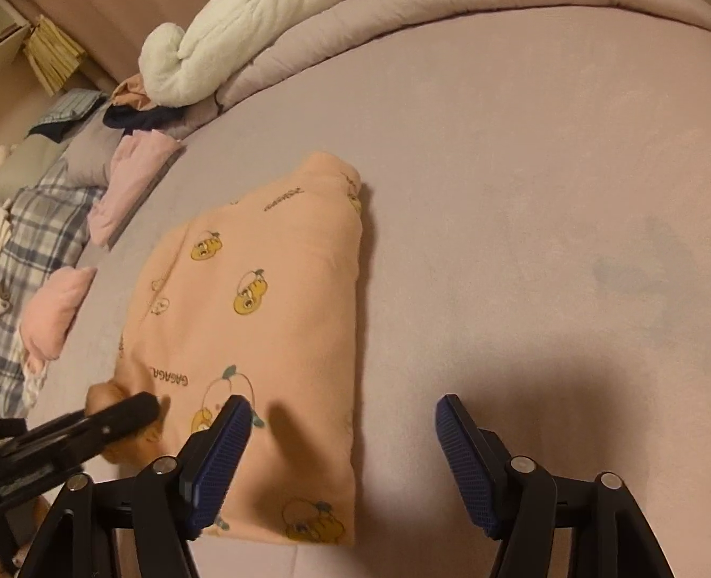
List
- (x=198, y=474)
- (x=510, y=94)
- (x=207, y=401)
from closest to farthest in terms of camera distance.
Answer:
(x=198, y=474) → (x=207, y=401) → (x=510, y=94)

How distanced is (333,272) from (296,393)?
5.8cm

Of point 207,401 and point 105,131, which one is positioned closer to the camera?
point 207,401

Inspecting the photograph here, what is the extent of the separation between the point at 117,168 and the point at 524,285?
753 millimetres

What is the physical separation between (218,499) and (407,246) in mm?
147

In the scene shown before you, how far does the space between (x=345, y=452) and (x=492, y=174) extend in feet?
0.56

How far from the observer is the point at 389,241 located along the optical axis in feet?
0.60

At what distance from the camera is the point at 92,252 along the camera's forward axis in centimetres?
58.7

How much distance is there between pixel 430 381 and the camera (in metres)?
0.13

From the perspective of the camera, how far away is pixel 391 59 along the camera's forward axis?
0.34 meters

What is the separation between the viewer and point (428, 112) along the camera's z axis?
0.802ft

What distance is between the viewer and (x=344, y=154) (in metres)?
0.26

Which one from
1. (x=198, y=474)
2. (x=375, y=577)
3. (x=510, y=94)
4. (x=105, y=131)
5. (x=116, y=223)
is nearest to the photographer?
(x=198, y=474)

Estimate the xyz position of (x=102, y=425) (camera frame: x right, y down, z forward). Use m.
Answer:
(-0.126, 0.065, 0.117)

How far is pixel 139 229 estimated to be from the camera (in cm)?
44.7

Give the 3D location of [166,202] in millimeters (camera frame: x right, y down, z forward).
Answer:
(-287, -139, 434)

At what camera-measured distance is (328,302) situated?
0.15 meters

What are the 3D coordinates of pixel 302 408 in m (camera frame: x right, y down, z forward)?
(-0.021, 0.047, 0.124)

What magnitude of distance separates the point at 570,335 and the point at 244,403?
0.13 metres

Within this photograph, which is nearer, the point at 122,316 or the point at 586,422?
the point at 586,422

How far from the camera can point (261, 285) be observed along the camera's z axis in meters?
0.15

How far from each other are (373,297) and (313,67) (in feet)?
1.57
